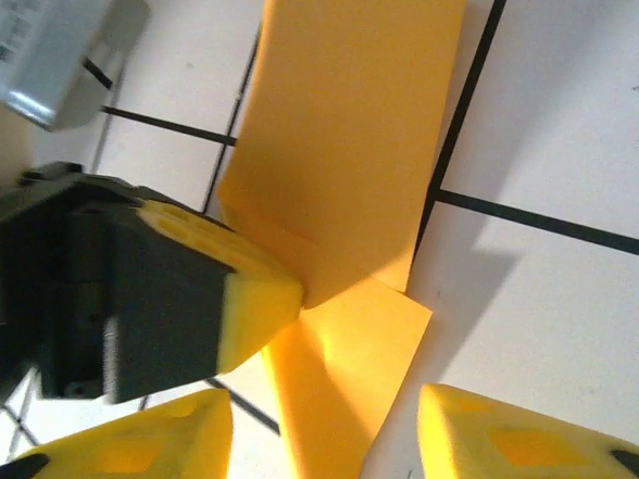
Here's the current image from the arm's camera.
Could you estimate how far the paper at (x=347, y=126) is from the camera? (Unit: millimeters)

The camera is 161 mm from the paper at (x=347, y=126).

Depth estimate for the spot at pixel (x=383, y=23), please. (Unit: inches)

Approximately 6.2 in.

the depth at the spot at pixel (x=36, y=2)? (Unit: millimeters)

I'd say 98 mm.

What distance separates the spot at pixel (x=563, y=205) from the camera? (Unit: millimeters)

I'd estimate 121 mm.

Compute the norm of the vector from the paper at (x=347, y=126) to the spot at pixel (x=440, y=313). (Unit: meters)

Close to 0.075 m.

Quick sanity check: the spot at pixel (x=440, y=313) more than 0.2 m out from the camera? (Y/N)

N

